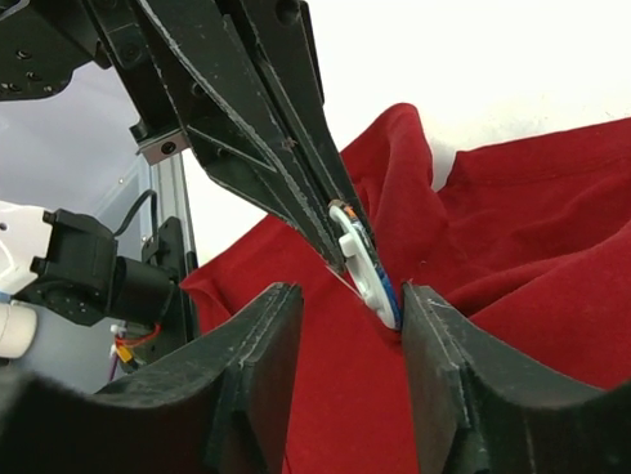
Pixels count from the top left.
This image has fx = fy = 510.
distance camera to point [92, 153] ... 76 cm
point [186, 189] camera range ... 64 cm
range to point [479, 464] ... 7 cm
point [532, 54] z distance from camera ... 33 cm
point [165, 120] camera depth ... 20 cm
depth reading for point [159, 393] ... 7 cm
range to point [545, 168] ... 30 cm
